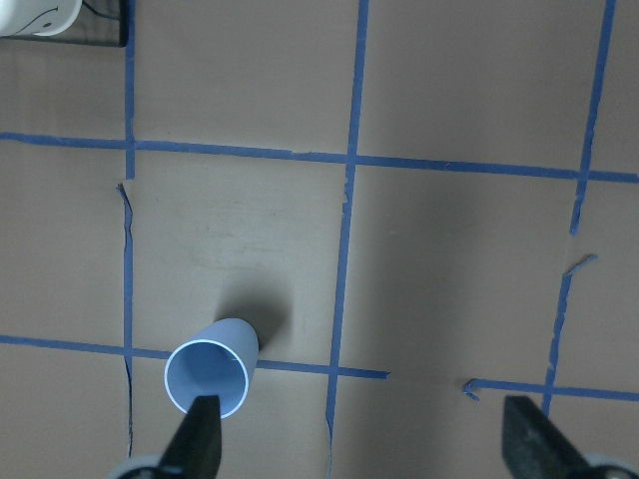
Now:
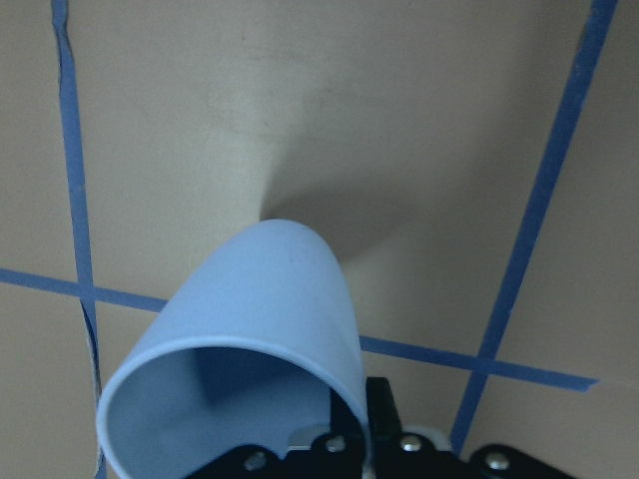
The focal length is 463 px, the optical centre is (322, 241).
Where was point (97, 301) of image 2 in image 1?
[133, 356]
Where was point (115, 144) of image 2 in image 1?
[149, 275]
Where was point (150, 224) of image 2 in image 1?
[163, 312]
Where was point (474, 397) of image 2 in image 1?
[331, 391]
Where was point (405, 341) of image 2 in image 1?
[292, 363]
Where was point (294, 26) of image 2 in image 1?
[228, 223]
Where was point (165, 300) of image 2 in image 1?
[171, 352]
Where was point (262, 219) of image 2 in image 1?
[218, 305]
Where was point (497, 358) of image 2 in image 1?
[337, 367]
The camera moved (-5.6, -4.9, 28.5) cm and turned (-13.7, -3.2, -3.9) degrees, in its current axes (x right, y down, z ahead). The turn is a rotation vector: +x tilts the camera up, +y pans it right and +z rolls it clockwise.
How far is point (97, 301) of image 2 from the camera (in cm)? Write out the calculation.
In image 1: (133, 356)
Lens distortion: small
Corrected for the turn = (133, 356) rotated by (13.7, 3.2, 3.9) degrees = (164, 230)
Parallax in y = 230 - 301 = -71 px
Pixels from centre = 230 - 241 = -11 px
Depth = (focal length * move down - pixels from centre * move ahead) / parallax = (463 * (-4.9) - (-11) * 28.5) / (-71) = (-2268.7 - (-313.5)) / (-71) = -1955.2 / (-71) = 27.5 cm
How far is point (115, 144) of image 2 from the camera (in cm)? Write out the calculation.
In image 1: (149, 275)
Lens distortion: small
Corrected for the turn = (149, 275) rotated by (13.7, 3.2, 3.9) degrees = (178, 153)
Parallax in x = 178 - 115 = 63 px
Pixels from centre = 178 - 322 = -144 px
Depth = (focal length * move right - pixels from centre * move ahead) / parallax = (463 * (-5.6) - (-144) * 28.5) / 63 = (-2592.8 - (-4104)) / 63 = 1511.2 / 63 = 24.0 cm
